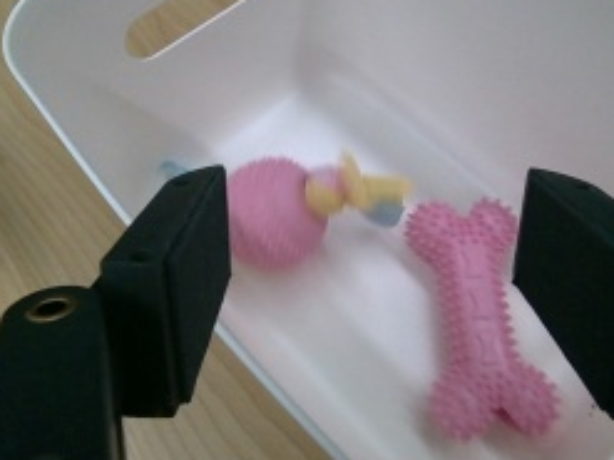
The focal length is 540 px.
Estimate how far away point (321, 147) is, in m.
0.331
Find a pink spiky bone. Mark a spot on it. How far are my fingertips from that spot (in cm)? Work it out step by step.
Where the fingertips would meet: pixel (372, 220), depth ≈ 11.2 cm
Pink spiky bone: pixel (490, 386), depth ≈ 23.5 cm
Ahead = object depth - fingertip depth = 23.5 - 11.2 = 12.3 cm
Right of the fingertips ≈ 6.1 cm
Down from the fingertips ≈ 8.0 cm
Straight-line distance = √(ahead² + right² + down²) = √(12.3² + 6.1² + 8.0²) = 15.9 cm
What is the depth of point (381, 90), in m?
0.336
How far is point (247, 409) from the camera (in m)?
0.266
